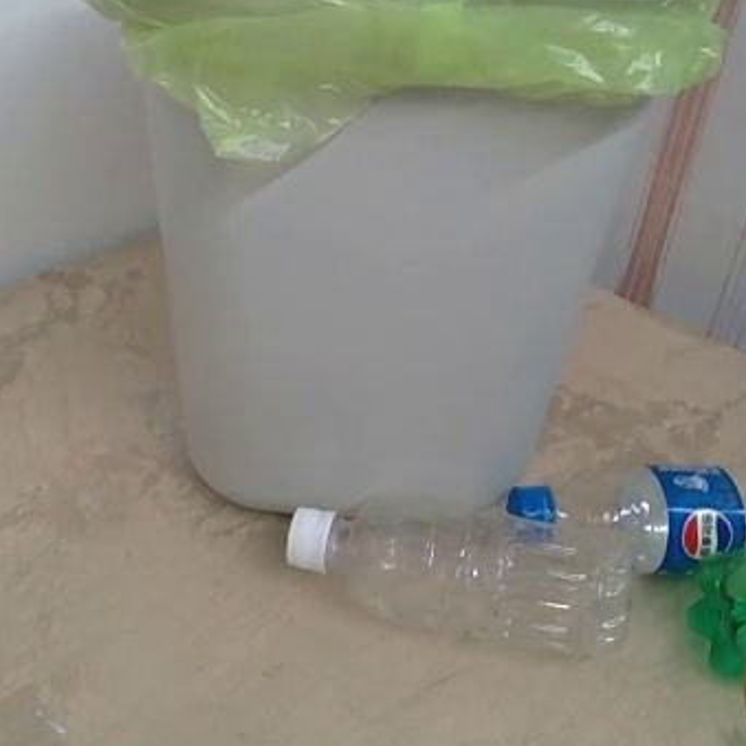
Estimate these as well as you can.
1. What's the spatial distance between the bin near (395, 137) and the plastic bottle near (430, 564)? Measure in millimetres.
197 millimetres
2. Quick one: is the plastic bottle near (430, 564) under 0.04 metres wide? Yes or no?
no
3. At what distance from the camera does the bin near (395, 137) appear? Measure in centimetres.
32.6 centimetres
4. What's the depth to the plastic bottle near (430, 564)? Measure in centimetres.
40.0 centimetres
